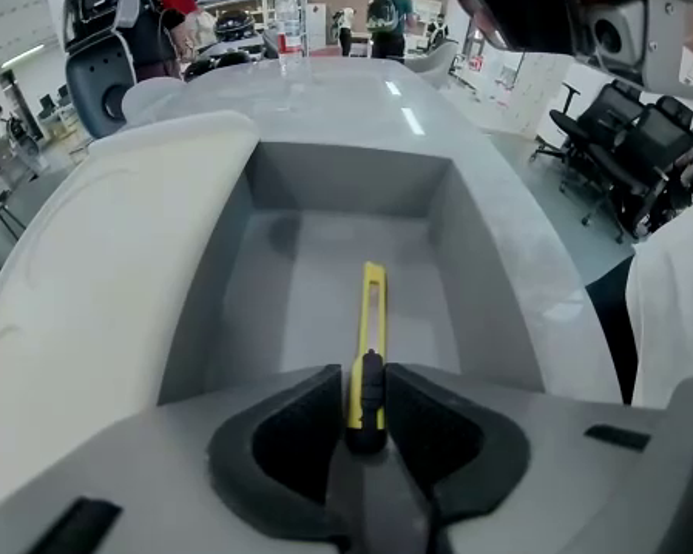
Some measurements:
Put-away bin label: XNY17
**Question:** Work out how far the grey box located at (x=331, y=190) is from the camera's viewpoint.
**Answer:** 0.16 m

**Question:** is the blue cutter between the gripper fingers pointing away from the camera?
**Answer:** It points away from the camera, but it's yellow and black, not blue.

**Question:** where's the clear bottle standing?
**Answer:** on the far end of the white table

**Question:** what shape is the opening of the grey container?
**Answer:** It's roughly rectangular.

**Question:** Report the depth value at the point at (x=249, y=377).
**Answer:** 0.11 m

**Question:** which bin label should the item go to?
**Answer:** It should go to bin XNY17.

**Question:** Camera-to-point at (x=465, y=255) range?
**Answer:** 0.12 m

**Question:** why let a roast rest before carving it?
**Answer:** Resting helps the meat hold on to its juices when it's cut.

